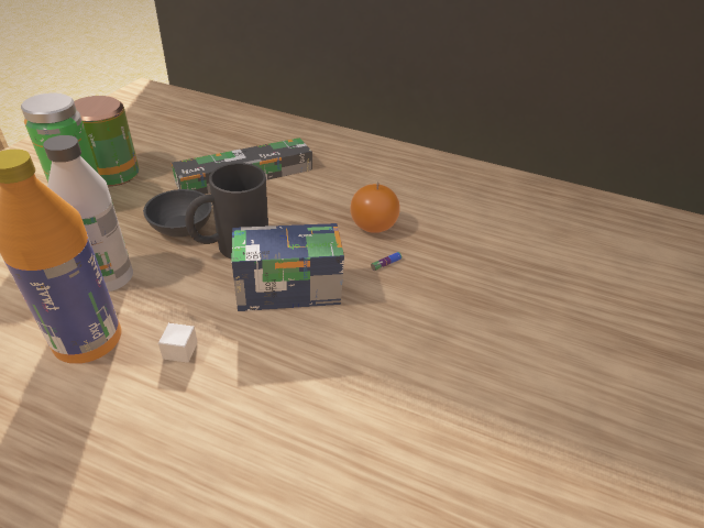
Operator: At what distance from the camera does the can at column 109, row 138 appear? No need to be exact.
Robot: About 691 millimetres
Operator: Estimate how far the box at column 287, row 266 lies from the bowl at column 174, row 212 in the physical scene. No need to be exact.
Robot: About 243 millimetres
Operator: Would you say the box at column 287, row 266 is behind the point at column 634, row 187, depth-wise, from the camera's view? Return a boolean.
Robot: False
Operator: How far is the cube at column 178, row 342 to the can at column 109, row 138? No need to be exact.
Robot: About 354 millimetres
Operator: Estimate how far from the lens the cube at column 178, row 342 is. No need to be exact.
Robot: About 502 millimetres
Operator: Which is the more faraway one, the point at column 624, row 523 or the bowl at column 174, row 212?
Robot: The bowl at column 174, row 212
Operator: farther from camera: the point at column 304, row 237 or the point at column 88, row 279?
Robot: The point at column 304, row 237
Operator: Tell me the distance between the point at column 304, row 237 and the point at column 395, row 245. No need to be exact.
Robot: About 166 millimetres
